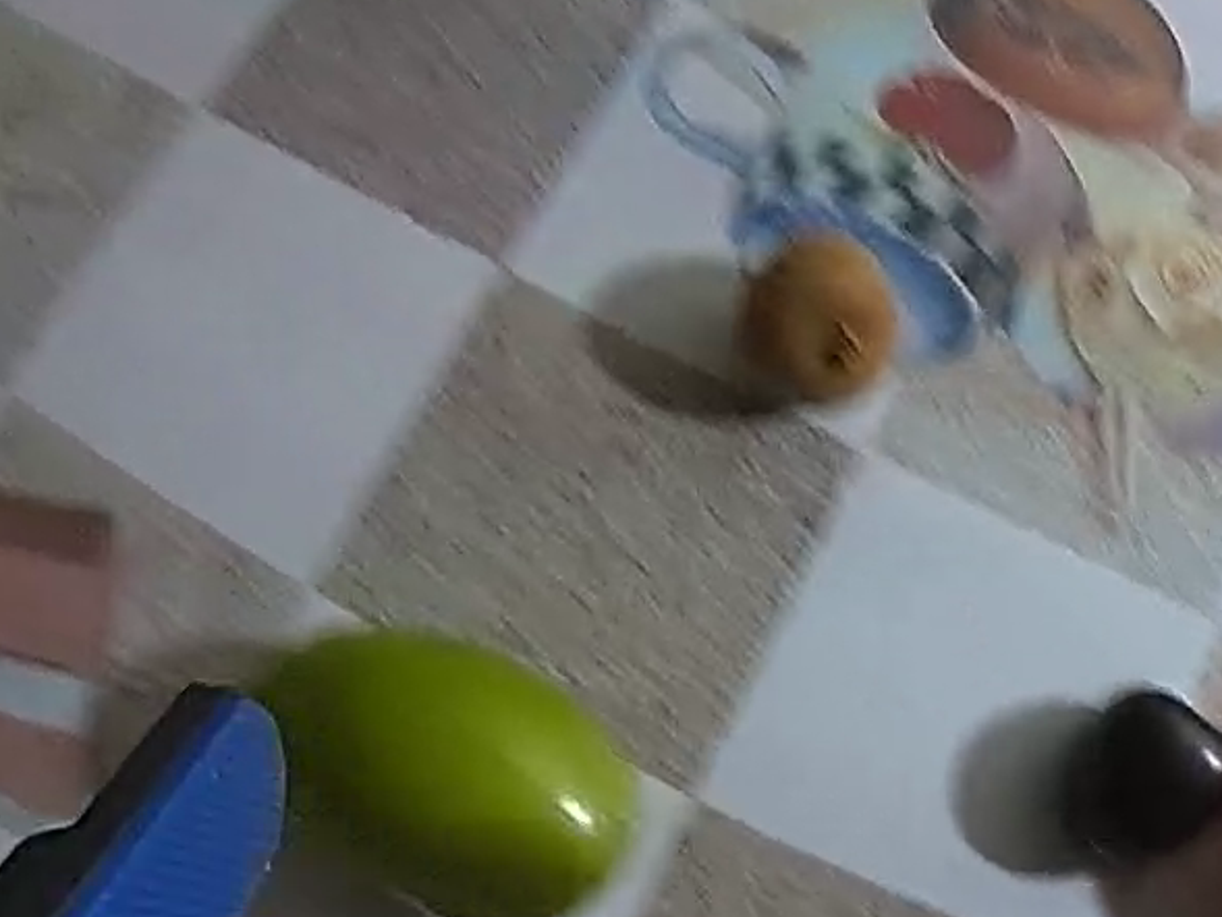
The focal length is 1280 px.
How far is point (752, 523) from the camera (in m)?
0.196
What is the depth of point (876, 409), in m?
0.205
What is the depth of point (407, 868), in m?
0.146
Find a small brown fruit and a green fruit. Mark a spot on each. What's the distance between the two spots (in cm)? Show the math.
Small brown fruit: pixel (818, 308), depth ~ 18.6 cm
Green fruit: pixel (449, 766), depth ~ 14.6 cm
Offset across the image ~ 7.3 cm
Depth offset = 18.6 - 14.6 = 4.0 cm
Total distance = sqrt(offset across the image**2 + depth offset**2) = sqrt(7.3**2 + 4.0**2) = 8.3 cm
